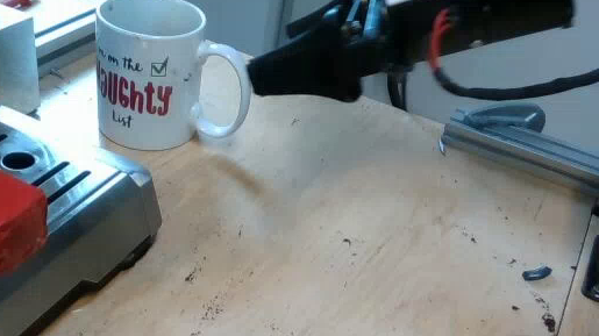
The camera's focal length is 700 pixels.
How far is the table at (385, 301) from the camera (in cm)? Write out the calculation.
True size ≈ 31.9 cm
Edge pixels: (76, 301), (564, 301)
Size in pixels = 564 - 76 = 488 px
Distance from the camera = focal length × true size / size in pixels = 700 × 31.9 / 488 = 45.8 cm
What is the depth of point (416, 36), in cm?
40.2
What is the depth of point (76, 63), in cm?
64.9
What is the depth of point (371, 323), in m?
0.43
